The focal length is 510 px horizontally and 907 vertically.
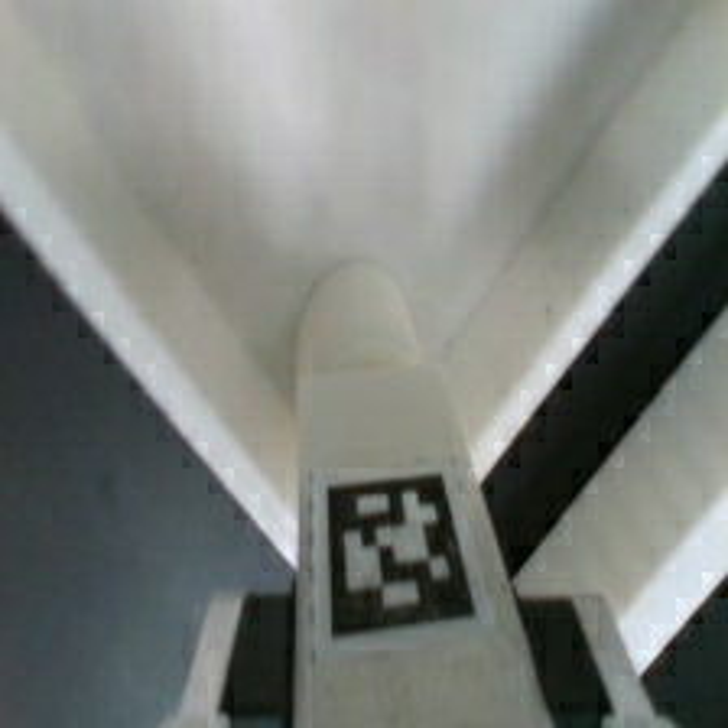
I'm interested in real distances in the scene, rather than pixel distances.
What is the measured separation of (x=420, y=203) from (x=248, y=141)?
0.043 meters

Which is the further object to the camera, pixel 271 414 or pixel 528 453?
pixel 528 453

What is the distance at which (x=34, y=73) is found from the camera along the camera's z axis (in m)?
0.106

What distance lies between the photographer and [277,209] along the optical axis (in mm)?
126

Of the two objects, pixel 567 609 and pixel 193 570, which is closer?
pixel 567 609

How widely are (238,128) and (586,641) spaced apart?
0.304 ft

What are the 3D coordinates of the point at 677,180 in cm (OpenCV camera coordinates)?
(7.2, -2.3, 12.1)

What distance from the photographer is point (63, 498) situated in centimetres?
14.2

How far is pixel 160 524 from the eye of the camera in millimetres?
149

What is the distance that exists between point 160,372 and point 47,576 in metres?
0.067

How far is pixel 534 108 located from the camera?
0.425 ft

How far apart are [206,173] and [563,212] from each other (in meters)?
0.092

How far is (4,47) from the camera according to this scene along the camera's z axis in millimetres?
102

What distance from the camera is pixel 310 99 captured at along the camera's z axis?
0.392 feet

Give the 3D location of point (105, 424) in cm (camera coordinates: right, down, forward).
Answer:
(-7.0, 1.0, 13.8)

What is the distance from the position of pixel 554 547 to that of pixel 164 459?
4.97 inches

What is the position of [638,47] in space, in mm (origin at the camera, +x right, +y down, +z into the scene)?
(68, -44, 129)

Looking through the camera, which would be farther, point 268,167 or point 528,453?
point 528,453

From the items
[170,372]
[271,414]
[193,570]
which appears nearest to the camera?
[170,372]

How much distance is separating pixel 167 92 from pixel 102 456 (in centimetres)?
6.1

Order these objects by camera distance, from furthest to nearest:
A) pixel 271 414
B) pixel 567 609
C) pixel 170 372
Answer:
pixel 271 414 > pixel 170 372 > pixel 567 609

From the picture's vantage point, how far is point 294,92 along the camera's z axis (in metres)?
0.119

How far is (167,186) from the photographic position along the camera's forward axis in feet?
0.395
